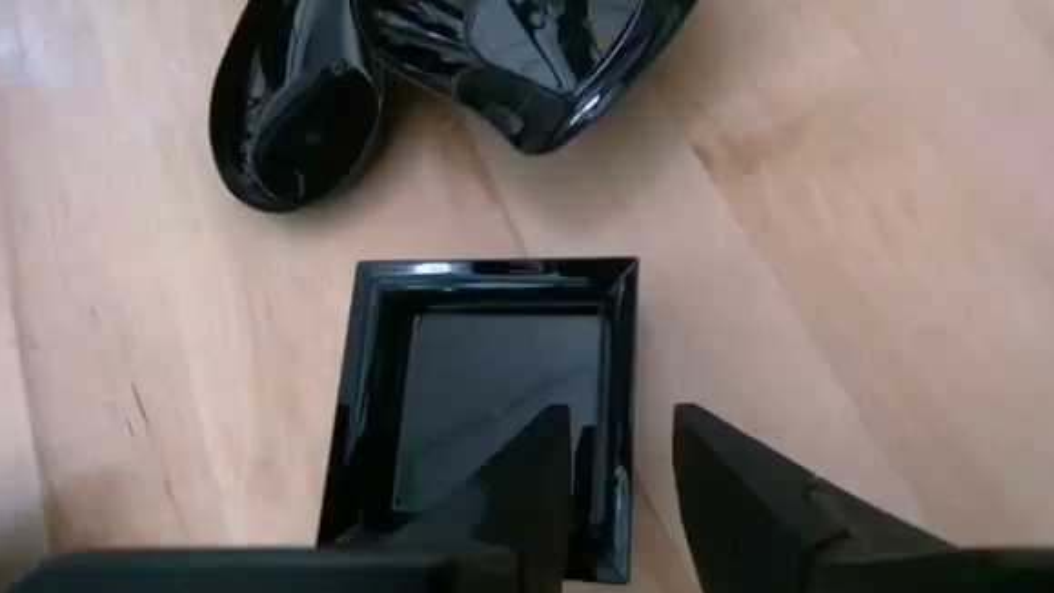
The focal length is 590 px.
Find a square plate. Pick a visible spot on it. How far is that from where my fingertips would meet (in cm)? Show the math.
Where the fingertips would meet: at (627, 436), depth ≈ 11.0 cm
Square plate: at (485, 339), depth ≈ 12.5 cm
Ahead = object depth - fingertip depth = 12.5 - 11.0 = 1.5 cm
Right of the fingertips ≈ -2.9 cm
Down from the fingertips ≈ -1.8 cm
Straight-line distance = √(ahead² + right² + down²) = √(1.5² + (-2.9)² + (-1.8)²) = 3.7 cm
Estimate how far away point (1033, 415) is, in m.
0.12
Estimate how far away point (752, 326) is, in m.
0.13
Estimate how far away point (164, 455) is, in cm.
14.7
